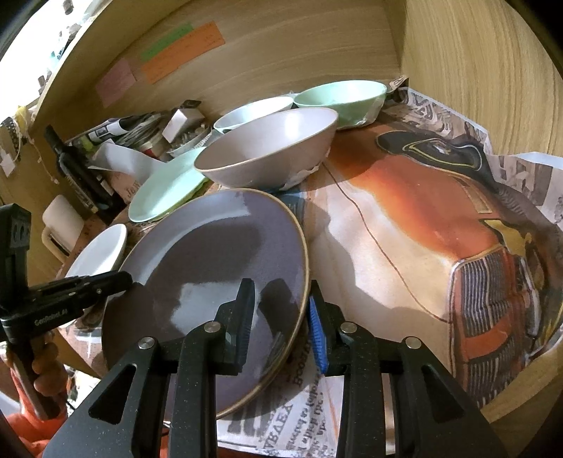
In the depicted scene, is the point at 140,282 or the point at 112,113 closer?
the point at 140,282

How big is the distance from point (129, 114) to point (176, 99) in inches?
6.22

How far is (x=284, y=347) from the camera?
8.9 cm

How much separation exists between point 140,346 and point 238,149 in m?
0.250

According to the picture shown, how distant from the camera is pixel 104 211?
359 millimetres

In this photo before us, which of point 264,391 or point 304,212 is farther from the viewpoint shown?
point 304,212

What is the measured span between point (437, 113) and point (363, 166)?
0.180 metres

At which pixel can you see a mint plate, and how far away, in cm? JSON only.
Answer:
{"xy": [165, 190], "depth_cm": 33.8}

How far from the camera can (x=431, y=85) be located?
19.2 centimetres

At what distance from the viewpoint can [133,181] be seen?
1.166 ft

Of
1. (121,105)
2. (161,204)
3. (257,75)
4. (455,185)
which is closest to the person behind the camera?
(455,185)

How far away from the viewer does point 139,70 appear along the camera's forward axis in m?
0.319

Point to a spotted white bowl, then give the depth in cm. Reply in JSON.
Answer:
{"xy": [253, 111], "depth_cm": 37.1}

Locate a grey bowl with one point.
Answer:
(267,152)

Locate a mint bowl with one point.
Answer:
(341, 99)

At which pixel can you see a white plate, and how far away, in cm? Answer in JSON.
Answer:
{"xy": [101, 251], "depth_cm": 27.9}

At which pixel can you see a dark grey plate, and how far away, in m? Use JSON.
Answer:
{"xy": [211, 268], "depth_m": 0.169}

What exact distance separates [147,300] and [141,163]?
33.1 cm

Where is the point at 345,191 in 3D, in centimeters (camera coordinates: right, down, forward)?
(6.0, -3.7, 17.9)

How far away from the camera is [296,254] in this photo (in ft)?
0.407

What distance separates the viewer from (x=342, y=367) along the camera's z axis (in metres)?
0.062

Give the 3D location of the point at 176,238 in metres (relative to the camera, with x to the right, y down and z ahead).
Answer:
(-0.100, 0.005, 0.204)

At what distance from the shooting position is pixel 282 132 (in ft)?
0.842
